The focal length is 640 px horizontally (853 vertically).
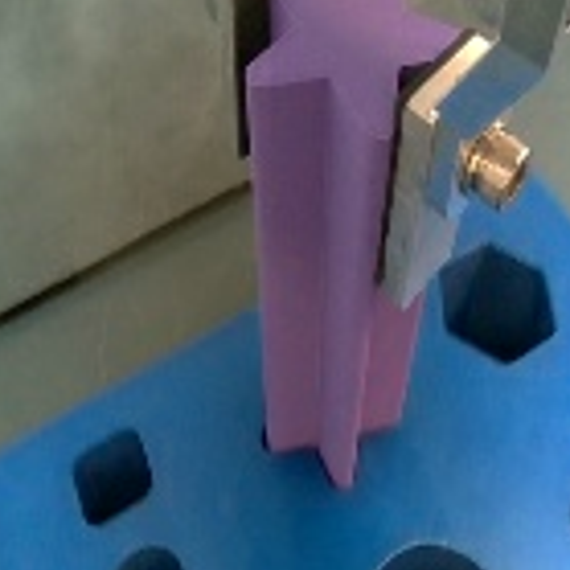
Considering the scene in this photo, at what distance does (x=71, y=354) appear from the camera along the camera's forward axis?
295 mm

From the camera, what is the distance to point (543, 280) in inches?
9.40

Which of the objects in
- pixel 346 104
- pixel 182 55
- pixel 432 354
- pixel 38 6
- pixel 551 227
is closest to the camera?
pixel 346 104

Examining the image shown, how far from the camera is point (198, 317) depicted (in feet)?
0.990

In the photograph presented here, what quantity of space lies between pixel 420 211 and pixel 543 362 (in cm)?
11.7

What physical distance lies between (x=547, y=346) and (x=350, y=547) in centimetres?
9.0

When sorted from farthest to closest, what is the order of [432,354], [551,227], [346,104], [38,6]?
[38,6], [551,227], [432,354], [346,104]

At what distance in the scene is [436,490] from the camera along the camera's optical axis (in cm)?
19.6

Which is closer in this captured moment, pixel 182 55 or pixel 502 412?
pixel 502 412

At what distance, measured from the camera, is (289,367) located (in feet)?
0.576

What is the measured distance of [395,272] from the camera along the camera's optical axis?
13.7cm

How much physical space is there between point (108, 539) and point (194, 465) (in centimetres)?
3.1

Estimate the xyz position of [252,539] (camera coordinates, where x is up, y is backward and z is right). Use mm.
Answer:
(-58, -192, -10)

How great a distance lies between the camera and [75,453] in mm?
210

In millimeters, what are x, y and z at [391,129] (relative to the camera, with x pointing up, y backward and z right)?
(22, -121, 20)

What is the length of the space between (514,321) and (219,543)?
0.139 meters

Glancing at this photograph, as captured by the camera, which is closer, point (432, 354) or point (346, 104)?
point (346, 104)

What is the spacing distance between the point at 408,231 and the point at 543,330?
0.135 metres

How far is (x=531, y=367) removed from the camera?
0.714ft

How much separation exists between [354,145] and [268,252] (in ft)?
0.112

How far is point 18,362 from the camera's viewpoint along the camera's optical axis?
294mm

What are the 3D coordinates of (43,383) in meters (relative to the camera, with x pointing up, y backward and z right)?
(-0.033, -0.287, -0.108)

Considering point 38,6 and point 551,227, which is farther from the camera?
point 38,6
